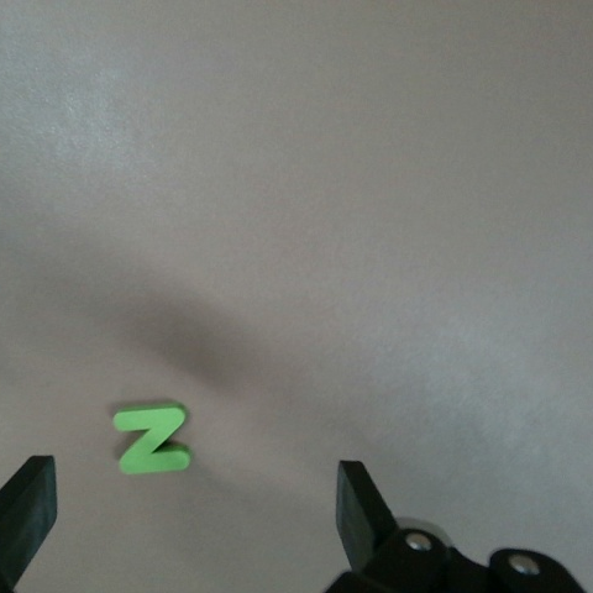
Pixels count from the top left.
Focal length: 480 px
Question: Quick one: is the green letter leftward of the tool tip? (yes/no)
Answer: Yes.

Question: Tell me how much farther the gripper must advance to line up with the green letter. Answer in inches.
Answer: Approximately 2.1 in.

